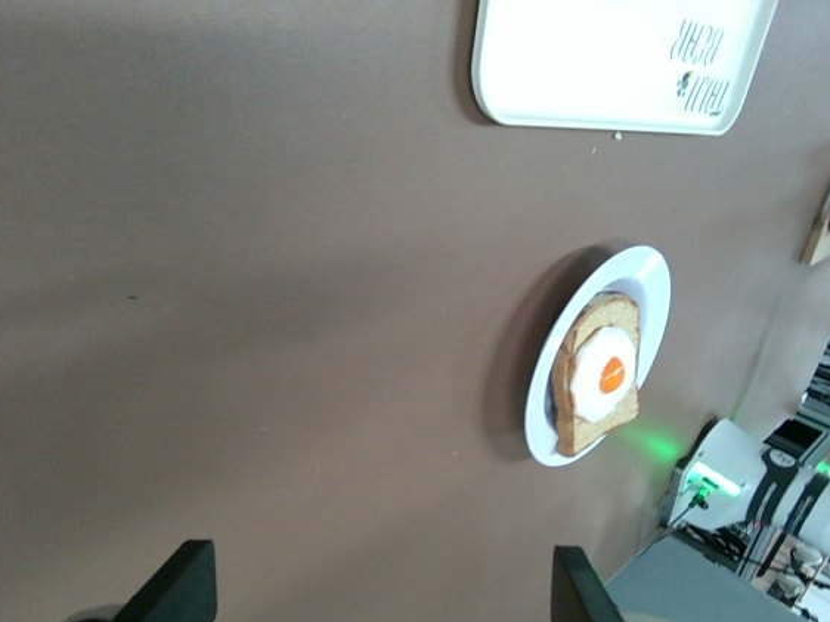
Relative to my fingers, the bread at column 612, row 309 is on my right.
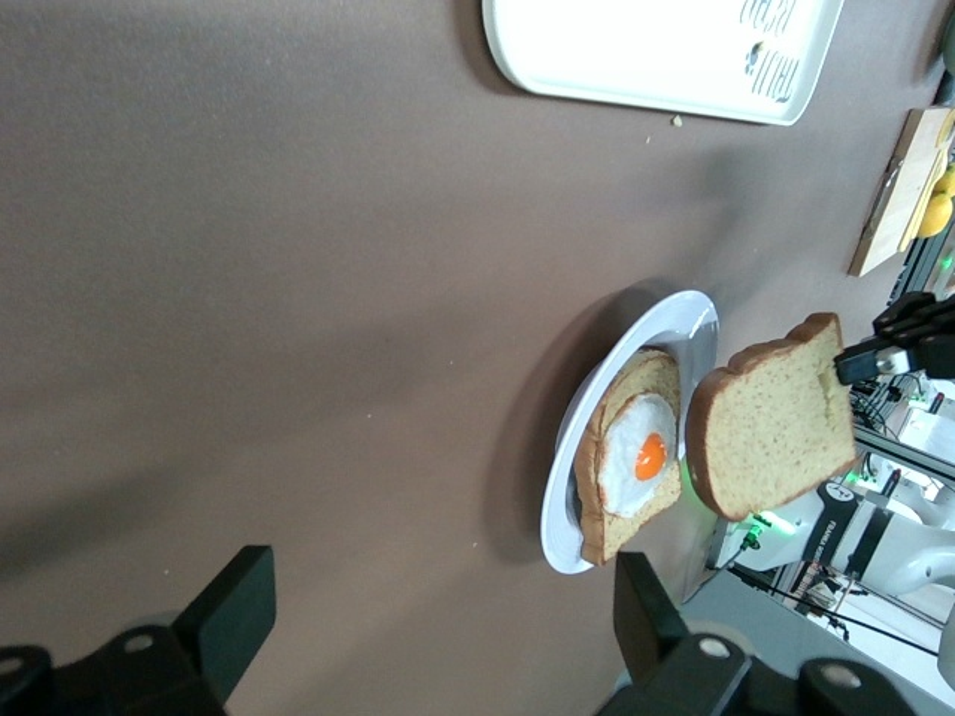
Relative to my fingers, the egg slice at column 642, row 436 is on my right.
